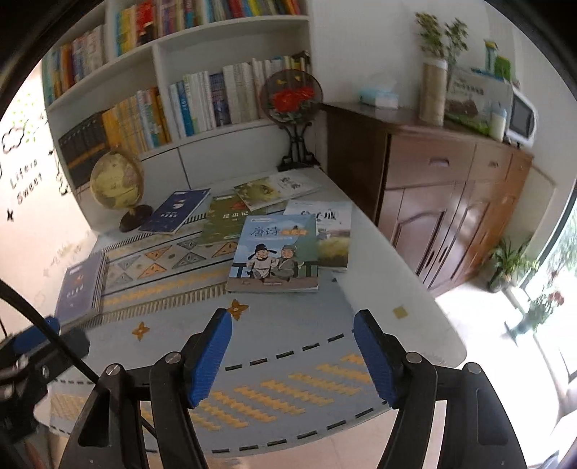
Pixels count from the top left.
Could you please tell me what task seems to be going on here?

Handling or arranging books

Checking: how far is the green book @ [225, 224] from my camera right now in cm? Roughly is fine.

The photo places the green book @ [225, 224] at a depth of 53 centimeters.

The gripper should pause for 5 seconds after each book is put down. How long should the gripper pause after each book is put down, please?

5 seconds

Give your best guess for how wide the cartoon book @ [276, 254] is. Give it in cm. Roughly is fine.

The cartoon book @ [276, 254] is roughly 17 centimeters across.

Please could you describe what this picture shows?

A wide-angle view past black and blue gripper fingers shows a room with several books laid out on a patterned surface, white bookshelves, a globe and a brown wooden cabinet.

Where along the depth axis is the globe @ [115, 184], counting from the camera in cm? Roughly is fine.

The scene depth at the globe @ [115, 184] is 45 centimeters.

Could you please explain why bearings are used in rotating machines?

Bearings support rotating parts and reduce friction so that they turn smoothly.

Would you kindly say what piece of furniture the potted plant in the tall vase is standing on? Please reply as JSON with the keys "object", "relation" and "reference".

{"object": "potted plant in a tall vase", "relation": "on", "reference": "brown wooden cabinet"}

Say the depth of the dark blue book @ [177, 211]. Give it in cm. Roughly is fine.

The camera is separated from the dark blue book @ [177, 211] by 61 centimeters.

